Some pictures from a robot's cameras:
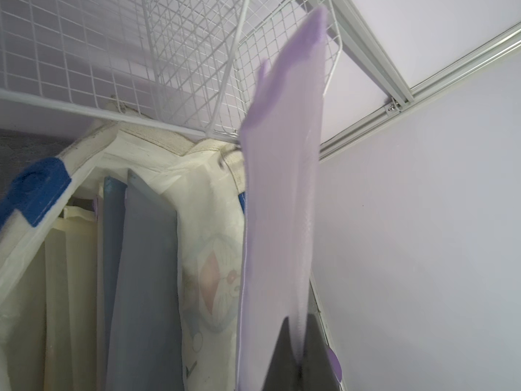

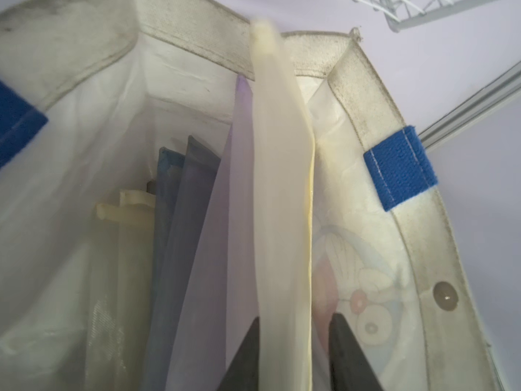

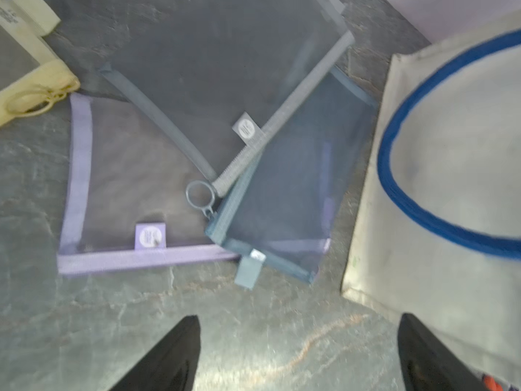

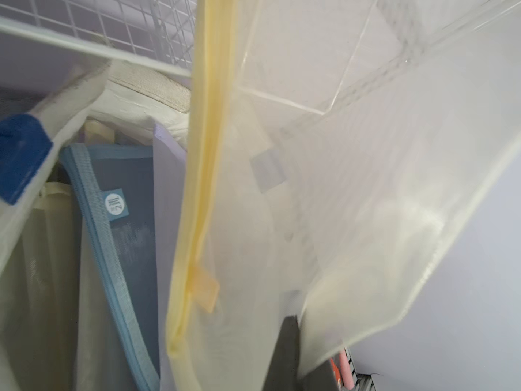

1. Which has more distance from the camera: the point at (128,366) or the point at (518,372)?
point at (518,372)
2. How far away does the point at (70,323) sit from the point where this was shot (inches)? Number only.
9.1
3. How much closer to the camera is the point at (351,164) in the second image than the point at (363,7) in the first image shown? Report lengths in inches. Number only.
5.6
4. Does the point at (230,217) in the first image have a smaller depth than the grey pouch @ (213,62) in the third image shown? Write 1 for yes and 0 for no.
0
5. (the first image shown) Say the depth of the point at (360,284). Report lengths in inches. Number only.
25.1
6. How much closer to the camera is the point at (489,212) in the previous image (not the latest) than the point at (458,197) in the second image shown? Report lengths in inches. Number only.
12.0
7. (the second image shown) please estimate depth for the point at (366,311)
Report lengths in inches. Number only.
6.5
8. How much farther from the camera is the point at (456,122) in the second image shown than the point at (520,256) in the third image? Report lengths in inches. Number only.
12.4
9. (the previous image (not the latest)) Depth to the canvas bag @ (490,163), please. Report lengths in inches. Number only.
6.4
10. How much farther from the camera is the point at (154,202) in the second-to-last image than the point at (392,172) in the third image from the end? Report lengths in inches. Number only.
2.7
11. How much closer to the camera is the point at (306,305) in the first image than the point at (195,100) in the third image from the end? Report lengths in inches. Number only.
2.8
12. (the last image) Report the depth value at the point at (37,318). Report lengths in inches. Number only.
8.9
